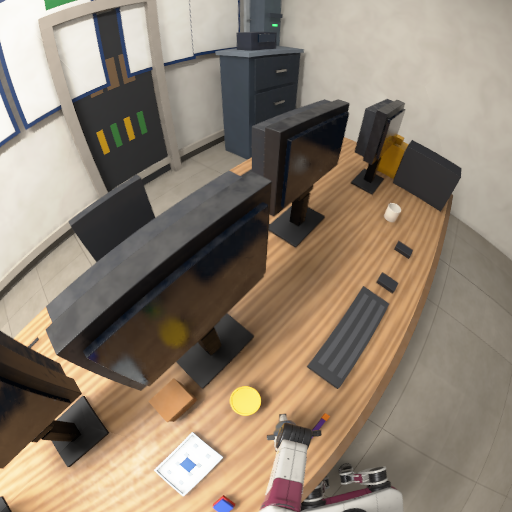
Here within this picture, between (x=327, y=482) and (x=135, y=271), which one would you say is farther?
(x=327, y=482)

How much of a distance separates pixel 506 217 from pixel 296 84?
3.254 m

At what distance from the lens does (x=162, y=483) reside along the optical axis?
1.891ft

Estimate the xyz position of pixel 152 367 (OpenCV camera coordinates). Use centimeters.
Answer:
(-24.2, 26.1, 51.2)

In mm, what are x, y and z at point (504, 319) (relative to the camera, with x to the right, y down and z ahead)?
(2665, 681, 1672)

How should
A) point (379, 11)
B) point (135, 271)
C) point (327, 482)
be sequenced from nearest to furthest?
point (135, 271) → point (327, 482) → point (379, 11)

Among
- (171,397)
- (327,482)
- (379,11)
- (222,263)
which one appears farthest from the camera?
(379,11)

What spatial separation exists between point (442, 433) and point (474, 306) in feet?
4.284

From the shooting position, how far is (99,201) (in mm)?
1249

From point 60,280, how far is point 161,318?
2.328m

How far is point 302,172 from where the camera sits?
899 mm

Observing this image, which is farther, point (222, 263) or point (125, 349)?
point (222, 263)

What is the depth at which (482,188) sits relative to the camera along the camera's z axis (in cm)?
207.7

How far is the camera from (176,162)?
112.84 inches

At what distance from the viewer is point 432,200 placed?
1.431m

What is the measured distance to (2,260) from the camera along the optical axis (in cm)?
165.5

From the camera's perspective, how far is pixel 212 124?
10.164 ft

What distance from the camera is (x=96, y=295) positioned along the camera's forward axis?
0.352m

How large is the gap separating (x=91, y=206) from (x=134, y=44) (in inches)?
69.37

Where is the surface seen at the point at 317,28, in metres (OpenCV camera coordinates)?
(0.782, -2.891, 2.182)

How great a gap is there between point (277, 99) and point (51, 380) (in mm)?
3304

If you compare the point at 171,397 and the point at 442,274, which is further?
the point at 442,274

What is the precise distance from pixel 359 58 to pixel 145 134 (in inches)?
105.83
